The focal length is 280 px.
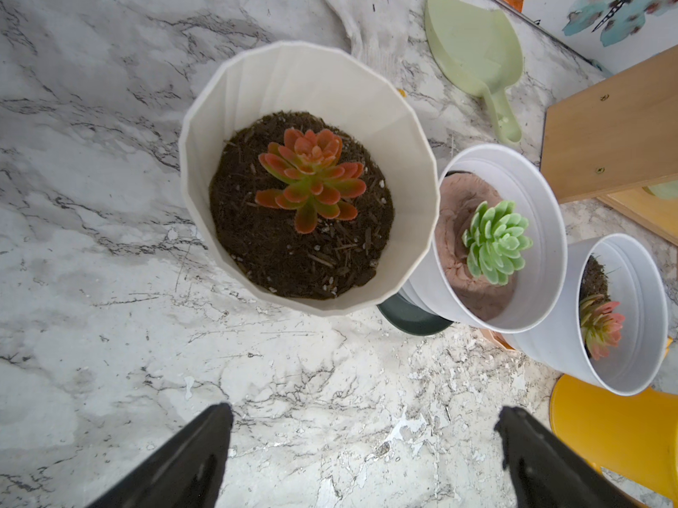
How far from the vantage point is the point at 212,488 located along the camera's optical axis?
0.301ft

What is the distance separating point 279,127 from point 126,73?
0.151m

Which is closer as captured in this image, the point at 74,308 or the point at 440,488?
the point at 74,308

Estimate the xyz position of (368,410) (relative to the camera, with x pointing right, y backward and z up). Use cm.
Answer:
(2.9, -27.1, -14.1)

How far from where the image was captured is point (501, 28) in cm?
38.5

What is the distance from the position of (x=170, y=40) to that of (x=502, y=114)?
1.164 ft

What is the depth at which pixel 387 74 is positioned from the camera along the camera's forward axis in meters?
0.315

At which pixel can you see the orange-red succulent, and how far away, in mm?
[311, 176], 173 mm

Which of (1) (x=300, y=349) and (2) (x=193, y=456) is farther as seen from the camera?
(1) (x=300, y=349)

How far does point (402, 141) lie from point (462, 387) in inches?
10.18

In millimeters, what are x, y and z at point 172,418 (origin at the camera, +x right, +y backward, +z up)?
(-125, -227, -117)

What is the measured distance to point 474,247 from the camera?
0.678 ft

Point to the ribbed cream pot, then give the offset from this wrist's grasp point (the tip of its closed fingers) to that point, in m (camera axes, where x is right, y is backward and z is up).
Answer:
(306,70), offset (-0.027, -0.079, 0.154)

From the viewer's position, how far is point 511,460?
8.0 cm

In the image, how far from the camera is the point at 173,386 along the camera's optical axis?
23.0cm

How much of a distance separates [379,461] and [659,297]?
30.8 centimetres

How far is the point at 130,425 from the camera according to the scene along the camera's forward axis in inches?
8.64

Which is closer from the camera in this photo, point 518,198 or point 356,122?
point 356,122

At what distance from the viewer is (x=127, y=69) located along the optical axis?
249 mm
